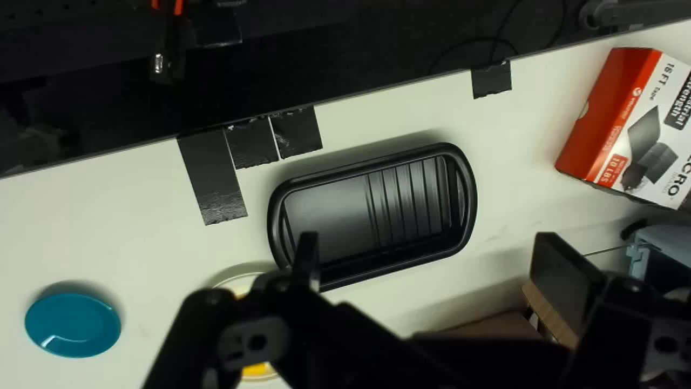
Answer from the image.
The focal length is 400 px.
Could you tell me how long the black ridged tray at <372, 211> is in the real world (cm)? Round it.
26 centimeters

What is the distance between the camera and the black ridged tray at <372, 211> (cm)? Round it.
49 centimeters

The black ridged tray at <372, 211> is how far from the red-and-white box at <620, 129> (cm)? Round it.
30 centimeters

